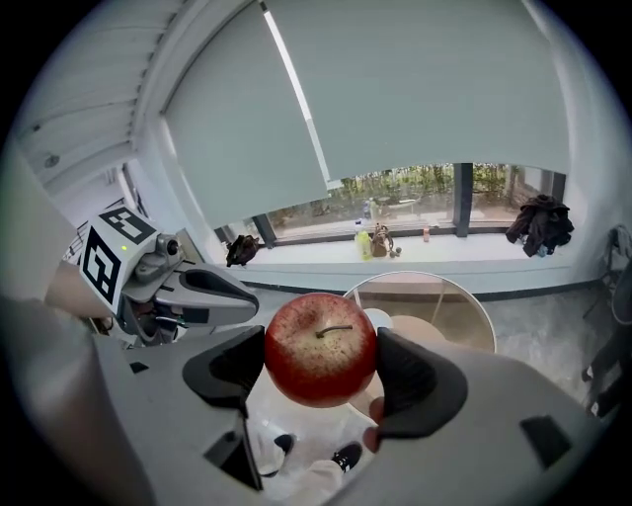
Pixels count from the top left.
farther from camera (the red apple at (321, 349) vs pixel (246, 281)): Pixel (246, 281).
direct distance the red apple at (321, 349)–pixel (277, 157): 48.1in.
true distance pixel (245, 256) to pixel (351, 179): 51.2in.
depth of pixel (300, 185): 41.2in.
